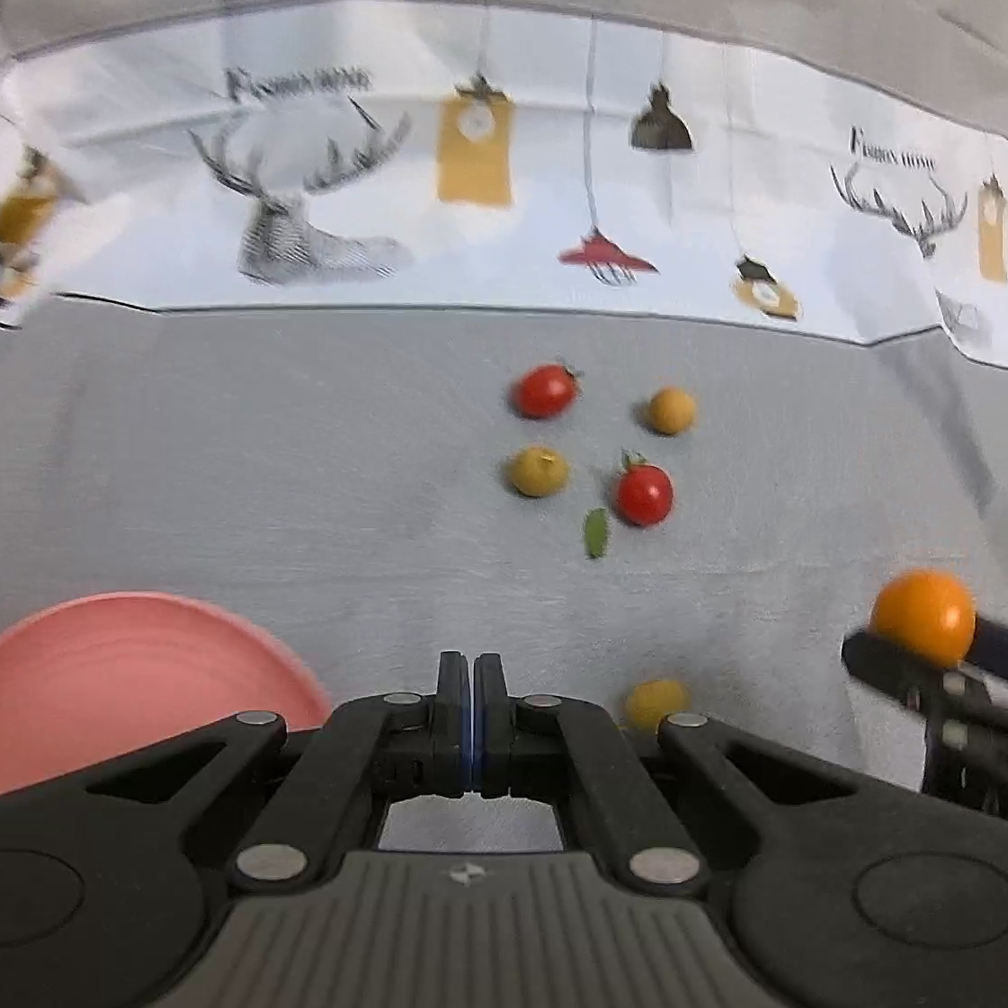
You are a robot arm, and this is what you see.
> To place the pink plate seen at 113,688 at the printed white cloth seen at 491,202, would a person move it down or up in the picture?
up
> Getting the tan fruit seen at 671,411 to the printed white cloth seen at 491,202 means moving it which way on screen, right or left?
left
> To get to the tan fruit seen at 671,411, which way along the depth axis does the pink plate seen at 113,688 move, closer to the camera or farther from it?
farther
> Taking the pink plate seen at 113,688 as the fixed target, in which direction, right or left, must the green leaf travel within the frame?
left
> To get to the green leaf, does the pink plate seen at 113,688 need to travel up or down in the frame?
up
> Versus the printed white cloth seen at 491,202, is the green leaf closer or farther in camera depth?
closer
